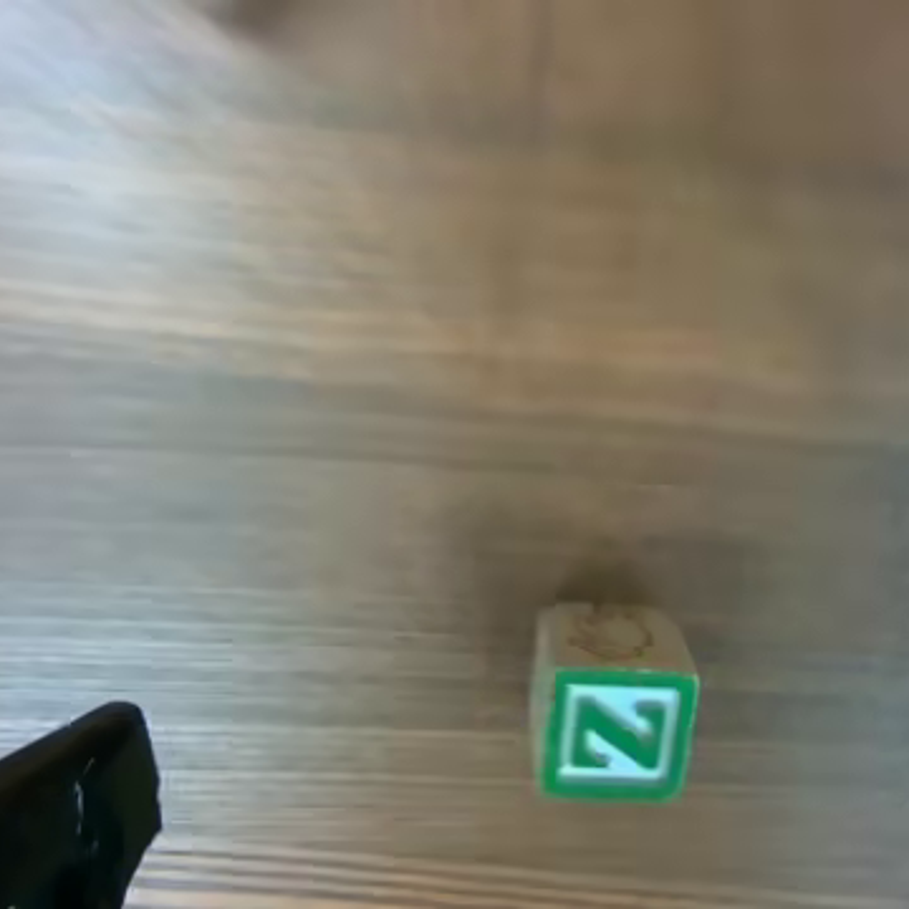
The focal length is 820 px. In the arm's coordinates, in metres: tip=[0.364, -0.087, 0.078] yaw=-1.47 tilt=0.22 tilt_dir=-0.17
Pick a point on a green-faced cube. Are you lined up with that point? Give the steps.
Green-faced cube: at (614, 670)
Where the gripper would land: (530, 512)
Offset right in the picture ≈ 0.016 m
Offset up in the picture ≈ -0.024 m
Picture right, in the arm's axes = (cos(yaw), sin(yaw)) = (cos(-1.47), sin(-1.47)) = (0.101, -0.995)
Picture up, in the arm's axes = (-sin(yaw), cos(yaw)) = (0.995, 0.101)
Move = offset right × picture right + offset up × picture up = 0.016 × (0.101, -0.995) + (-0.024) × (0.995, 0.101) = (-0.022, -0.018) m
New position = tip + move = (0.364, -0.087) + (-0.022, -0.018) = (0.342, -0.105) m
Length of the move = √((-0.022)² + (-0.018)²) = 0.028 m
Lined up (within 0.02 m)? 0.028 ≥ 0.02, so no
